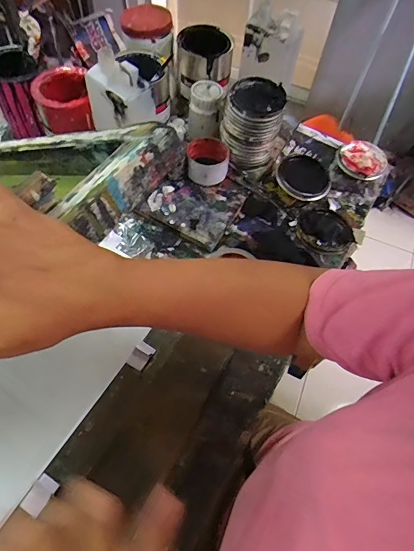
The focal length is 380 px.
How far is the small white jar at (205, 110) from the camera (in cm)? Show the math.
Edge pixels: (208, 80), (202, 138)
Actual size ≈ 11.6 cm
Apparent size = √((208 − 202)² + (138 − 80)²) = 58 px
Depth = focal length × actual size ÷ apparent size = 380 × 11.6 ÷ 58 = 76.0 cm
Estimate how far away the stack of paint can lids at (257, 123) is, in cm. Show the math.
Edge pixels: (263, 78), (238, 167)
Actual size ≈ 17.3 cm
Apparent size = √((263 − 238)² + (167 − 78)²) = 92 px
Depth = focal length × actual size ÷ apparent size = 380 × 17.3 ÷ 92 = 71.5 cm
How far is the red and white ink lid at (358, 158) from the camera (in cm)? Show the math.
Edge pixels: (336, 160), (387, 160)
Actual size ≈ 10.7 cm
Apparent size = 387 − 336 = 51 px
Depth = focal length × actual size ÷ apparent size = 380 × 10.7 ÷ 51 = 79.7 cm
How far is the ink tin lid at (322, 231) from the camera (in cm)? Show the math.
Edge pixels: (296, 230), (352, 230)
Actual size ≈ 10.4 cm
Apparent size = 352 − 296 = 56 px
Depth = focal length × actual size ÷ apparent size = 380 × 10.4 ÷ 56 = 70.6 cm
